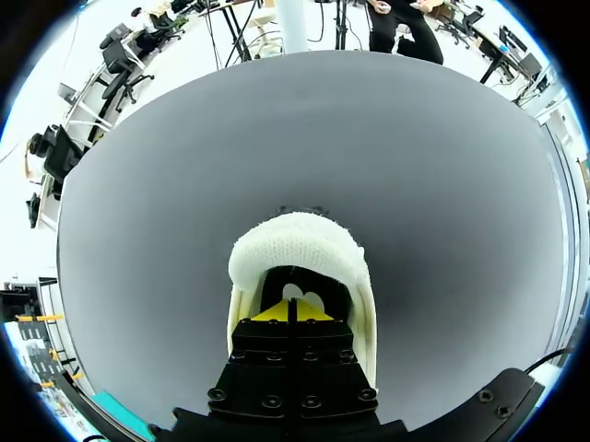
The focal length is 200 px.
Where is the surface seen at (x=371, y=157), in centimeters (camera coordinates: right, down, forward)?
(7.6, -6.7, 17.3)

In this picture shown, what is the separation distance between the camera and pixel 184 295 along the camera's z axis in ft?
0.581

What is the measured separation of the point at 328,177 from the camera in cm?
17.6

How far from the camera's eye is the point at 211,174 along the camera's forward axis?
19.3 cm

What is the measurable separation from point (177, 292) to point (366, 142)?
25.7 cm

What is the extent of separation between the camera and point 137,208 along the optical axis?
0.204 metres

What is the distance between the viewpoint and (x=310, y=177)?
178 mm

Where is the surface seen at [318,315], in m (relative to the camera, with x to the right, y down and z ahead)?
(0.012, 0.045, 0.089)

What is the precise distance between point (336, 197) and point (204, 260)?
0.142 meters

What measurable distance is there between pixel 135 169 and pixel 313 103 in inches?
10.78

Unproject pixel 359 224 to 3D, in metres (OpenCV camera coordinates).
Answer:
(0.059, -0.001, 0.166)

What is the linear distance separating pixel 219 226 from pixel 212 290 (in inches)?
2.52

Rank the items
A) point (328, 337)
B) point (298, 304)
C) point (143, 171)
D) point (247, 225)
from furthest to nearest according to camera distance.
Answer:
point (143, 171)
point (247, 225)
point (298, 304)
point (328, 337)

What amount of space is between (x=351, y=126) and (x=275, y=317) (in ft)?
0.623

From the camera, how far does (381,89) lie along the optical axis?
0.605ft

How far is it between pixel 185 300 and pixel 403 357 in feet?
0.774

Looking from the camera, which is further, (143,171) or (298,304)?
(143,171)

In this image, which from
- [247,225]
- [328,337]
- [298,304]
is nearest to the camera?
[328,337]

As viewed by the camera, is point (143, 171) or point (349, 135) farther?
point (143, 171)

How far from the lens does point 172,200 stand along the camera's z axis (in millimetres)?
196

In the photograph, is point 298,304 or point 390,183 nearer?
point 298,304

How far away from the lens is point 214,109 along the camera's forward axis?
0.686 feet

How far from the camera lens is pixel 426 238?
0.155m
